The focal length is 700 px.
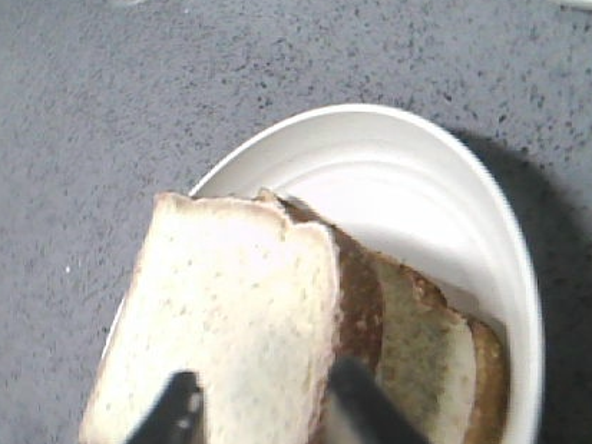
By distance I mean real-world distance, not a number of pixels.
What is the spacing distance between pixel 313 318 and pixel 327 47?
17.6 cm

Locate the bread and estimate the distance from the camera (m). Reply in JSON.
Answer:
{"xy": [220, 357], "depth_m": 0.213}

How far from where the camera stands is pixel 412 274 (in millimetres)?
219

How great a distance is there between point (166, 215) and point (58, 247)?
0.625ft

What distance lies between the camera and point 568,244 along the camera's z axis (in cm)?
21.2

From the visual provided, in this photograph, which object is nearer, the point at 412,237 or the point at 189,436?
the point at 189,436

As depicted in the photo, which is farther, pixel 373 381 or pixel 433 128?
pixel 433 128

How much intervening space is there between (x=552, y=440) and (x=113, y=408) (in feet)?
0.500

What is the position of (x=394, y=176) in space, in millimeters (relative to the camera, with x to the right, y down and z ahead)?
(35, -16, 253)

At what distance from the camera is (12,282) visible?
0.468 meters

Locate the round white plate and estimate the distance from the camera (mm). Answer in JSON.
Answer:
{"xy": [420, 171], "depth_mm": 241}

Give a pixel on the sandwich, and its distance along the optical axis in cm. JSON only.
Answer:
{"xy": [435, 357], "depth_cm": 20.2}

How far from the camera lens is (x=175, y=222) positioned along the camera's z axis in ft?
0.884

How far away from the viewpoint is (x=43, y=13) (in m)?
0.639

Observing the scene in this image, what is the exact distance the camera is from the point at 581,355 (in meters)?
0.197

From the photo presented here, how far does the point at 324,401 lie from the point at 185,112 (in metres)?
0.255

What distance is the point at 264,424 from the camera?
0.187 meters

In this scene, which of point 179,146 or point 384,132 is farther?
point 179,146

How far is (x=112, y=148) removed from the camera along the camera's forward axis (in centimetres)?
44.0

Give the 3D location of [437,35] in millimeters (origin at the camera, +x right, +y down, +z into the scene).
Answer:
(55, -73, 280)
